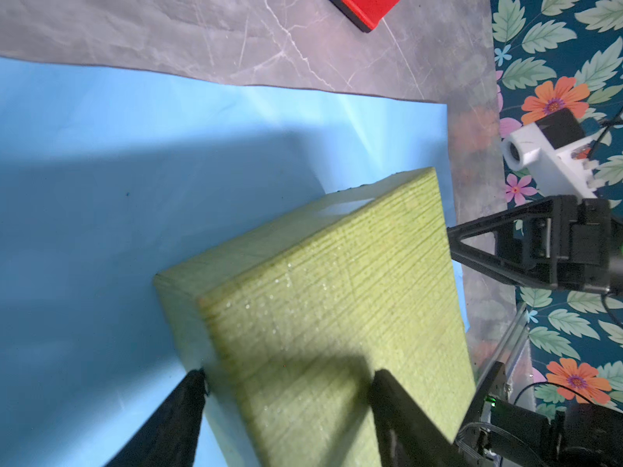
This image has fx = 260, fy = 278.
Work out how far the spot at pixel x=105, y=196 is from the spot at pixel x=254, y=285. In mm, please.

83 millimetres

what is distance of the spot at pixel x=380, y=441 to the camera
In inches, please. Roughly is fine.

4 inches

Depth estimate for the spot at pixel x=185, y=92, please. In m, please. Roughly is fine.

0.13 metres

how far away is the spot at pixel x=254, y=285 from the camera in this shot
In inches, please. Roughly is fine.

3 inches

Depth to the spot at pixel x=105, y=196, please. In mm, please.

103 millimetres

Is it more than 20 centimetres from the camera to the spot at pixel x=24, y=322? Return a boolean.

false

